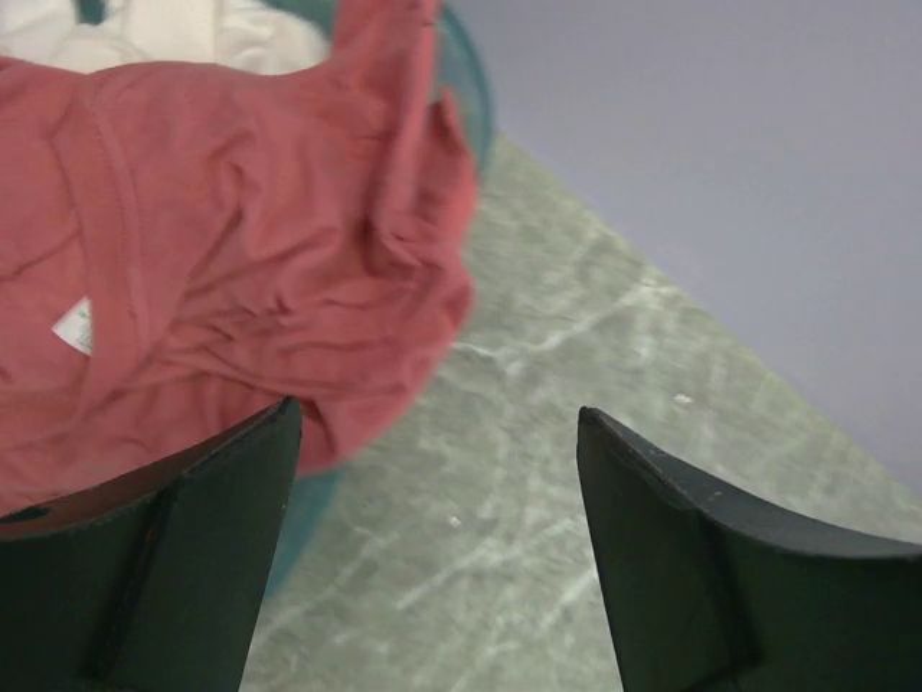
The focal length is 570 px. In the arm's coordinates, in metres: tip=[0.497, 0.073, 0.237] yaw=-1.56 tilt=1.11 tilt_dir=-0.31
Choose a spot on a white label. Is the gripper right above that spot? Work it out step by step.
White label: at (75, 327)
Where the gripper would land: (257, 418)
Error right in the picture ~ -0.090 m
Error up in the picture ~ 0.035 m
Picture right, in the arm's axes = (cos(yaw), sin(yaw)) = (cos(-1.56), sin(-1.56)) = (0.011, -1.000)
Picture up, in the arm's axes = (-sin(yaw), cos(yaw)) = (1.000, 0.011)
Move = error right * picture right + error up * picture up = -0.090 * (0.011, -1.000) + 0.035 * (1.000, 0.011) = (0.034, 0.090) m
Goal = tip + move = (0.497, 0.073) + (0.034, 0.090) = (0.531, 0.163) m
Distance to move = sqrt(0.034**2 + 0.090**2) = 0.096 m
Lined up (within 0.02 m)? 0.096 >= 0.02, so no
